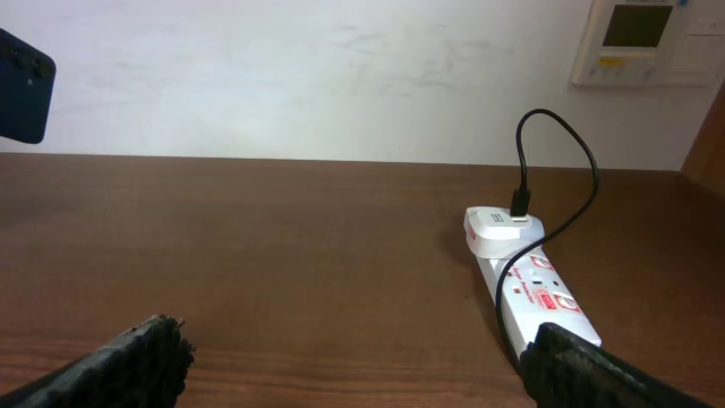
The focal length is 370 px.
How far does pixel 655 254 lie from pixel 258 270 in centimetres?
44.7

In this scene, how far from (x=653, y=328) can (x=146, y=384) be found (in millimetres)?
397

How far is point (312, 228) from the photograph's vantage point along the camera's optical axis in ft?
1.464

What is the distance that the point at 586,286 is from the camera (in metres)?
0.369

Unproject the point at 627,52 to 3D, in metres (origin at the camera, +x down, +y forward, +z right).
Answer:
(-0.219, 0.530, 0.390)

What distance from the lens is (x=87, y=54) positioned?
1.795ft

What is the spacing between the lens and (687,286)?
14.68 inches

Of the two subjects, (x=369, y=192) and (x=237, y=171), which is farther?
(x=237, y=171)

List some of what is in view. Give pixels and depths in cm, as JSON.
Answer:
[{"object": "black plug", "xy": [520, 206], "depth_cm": 36.1}, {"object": "white socket", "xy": [532, 288], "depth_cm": 32.3}]

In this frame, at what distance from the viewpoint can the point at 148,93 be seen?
57.5 cm

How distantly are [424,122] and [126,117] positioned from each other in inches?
19.10

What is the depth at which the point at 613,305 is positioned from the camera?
1.136ft

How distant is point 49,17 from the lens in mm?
523

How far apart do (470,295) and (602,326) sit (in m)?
0.114

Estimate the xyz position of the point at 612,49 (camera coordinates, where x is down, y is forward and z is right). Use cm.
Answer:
(-22.3, 52.8, 36.8)

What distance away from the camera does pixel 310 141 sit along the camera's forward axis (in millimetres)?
616

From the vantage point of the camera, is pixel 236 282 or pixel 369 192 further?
pixel 369 192

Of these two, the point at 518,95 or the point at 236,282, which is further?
the point at 518,95
